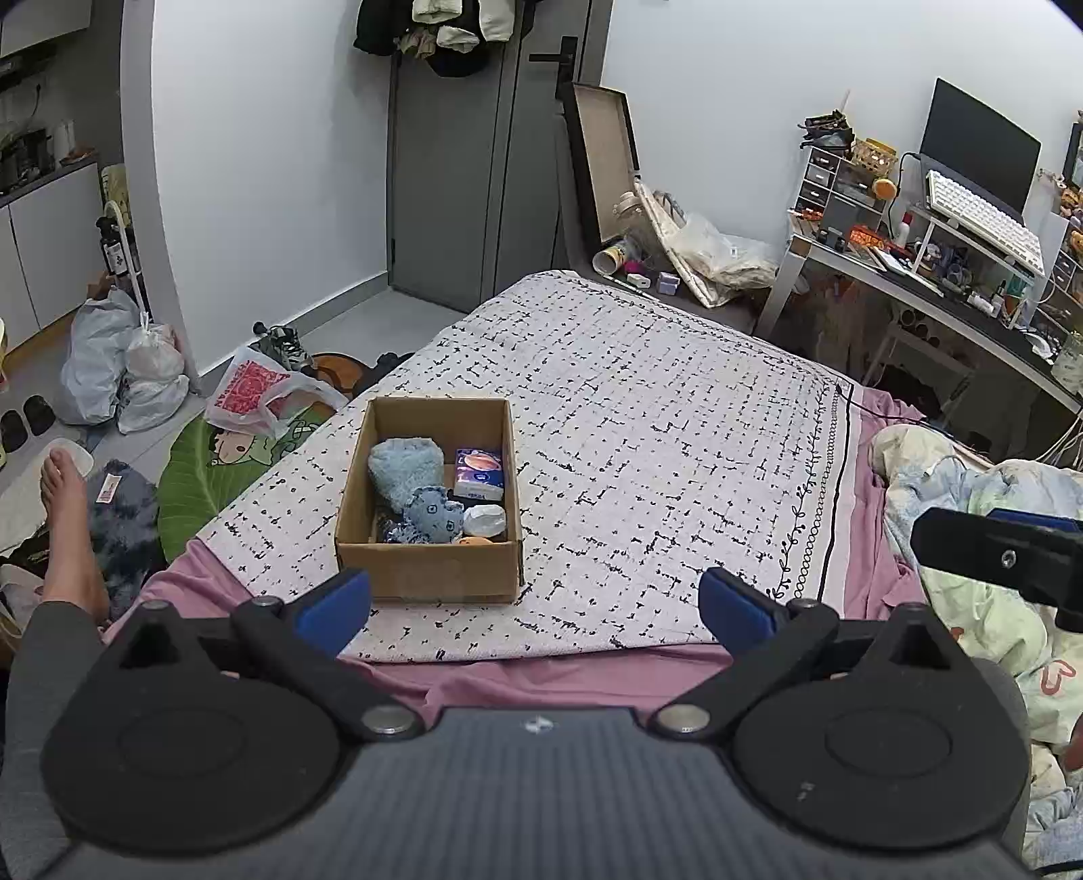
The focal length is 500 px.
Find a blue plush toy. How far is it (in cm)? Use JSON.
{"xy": [434, 515], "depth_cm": 46.2}
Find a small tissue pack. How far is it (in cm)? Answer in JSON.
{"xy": [479, 474], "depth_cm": 53.1}
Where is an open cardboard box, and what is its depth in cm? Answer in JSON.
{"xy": [429, 573], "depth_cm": 41.4}
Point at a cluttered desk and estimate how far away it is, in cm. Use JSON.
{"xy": [948, 271], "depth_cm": 87.0}
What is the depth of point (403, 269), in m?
1.881
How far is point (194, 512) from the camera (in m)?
0.992
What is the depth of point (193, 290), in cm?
114.2
